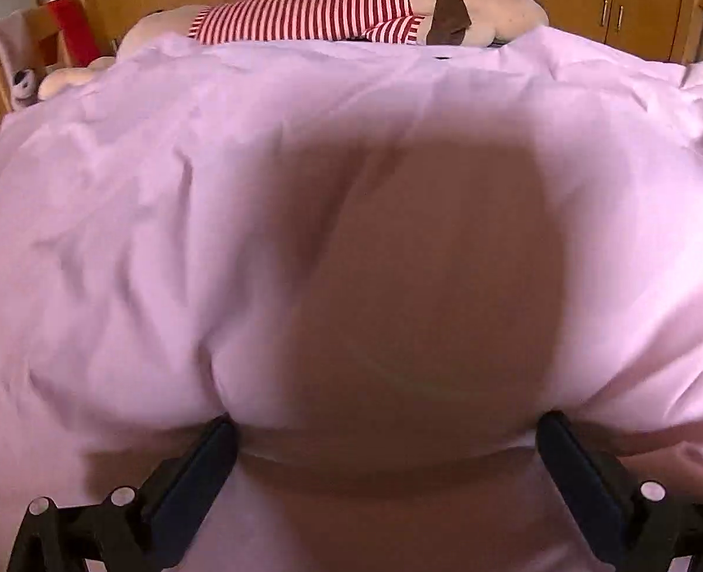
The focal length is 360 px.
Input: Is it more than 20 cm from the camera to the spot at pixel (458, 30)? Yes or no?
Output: Yes.
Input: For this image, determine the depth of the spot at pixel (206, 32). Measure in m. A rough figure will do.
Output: 0.62 m.
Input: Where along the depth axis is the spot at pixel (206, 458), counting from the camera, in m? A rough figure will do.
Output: Estimated at 0.08 m.
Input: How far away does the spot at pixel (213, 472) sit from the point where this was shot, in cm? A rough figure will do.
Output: Estimated at 8 cm.
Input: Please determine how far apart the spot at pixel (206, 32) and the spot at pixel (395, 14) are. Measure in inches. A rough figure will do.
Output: It comes to 16 in.
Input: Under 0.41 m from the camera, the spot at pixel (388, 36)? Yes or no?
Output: No.
